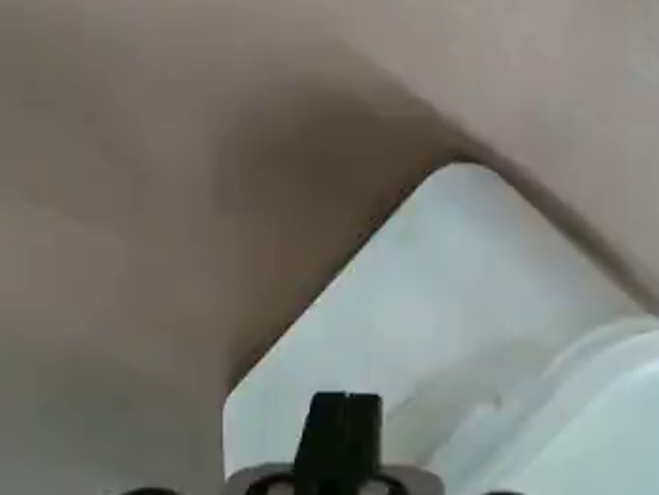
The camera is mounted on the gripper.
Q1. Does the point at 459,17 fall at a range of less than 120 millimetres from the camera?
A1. nope

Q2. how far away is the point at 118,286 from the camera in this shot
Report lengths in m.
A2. 0.239 metres

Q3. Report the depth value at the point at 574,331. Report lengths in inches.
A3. 5.9 inches

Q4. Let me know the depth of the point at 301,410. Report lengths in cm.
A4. 22.2 centimetres

